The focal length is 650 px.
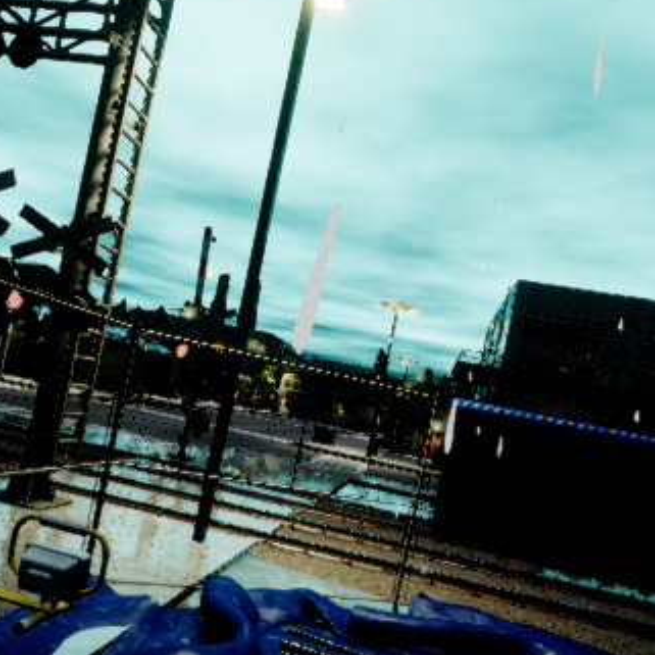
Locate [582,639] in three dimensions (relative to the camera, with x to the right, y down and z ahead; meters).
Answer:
(3.75, 4.67, 9.53)

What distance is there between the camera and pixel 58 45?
12022 mm

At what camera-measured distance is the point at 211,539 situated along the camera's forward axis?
1051cm

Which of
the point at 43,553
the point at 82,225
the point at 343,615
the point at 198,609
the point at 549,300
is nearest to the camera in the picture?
the point at 43,553

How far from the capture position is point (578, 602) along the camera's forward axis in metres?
11.7

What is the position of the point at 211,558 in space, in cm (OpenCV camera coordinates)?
(-176, 348, 937)

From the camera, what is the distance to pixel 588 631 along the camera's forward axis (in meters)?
9.86

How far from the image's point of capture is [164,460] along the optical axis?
59.8 feet

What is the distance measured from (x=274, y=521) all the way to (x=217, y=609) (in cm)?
709

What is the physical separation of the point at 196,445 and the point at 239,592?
21.7 m

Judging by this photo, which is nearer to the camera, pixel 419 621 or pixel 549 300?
pixel 419 621

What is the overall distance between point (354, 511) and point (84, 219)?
1025cm

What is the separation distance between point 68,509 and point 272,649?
5.63 meters

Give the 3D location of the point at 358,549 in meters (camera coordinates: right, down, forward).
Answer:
(0.57, 4.41, 12.48)

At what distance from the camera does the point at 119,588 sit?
23.6 ft

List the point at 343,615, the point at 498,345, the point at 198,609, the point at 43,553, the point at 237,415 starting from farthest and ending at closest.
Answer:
the point at 237,415 → the point at 498,345 → the point at 343,615 → the point at 198,609 → the point at 43,553

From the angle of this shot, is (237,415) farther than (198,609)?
Yes

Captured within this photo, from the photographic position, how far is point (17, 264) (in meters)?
56.5

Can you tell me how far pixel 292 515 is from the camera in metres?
13.8

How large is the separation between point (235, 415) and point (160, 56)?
6070 centimetres

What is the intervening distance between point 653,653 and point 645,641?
0.37m

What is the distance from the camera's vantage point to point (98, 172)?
10.9 metres
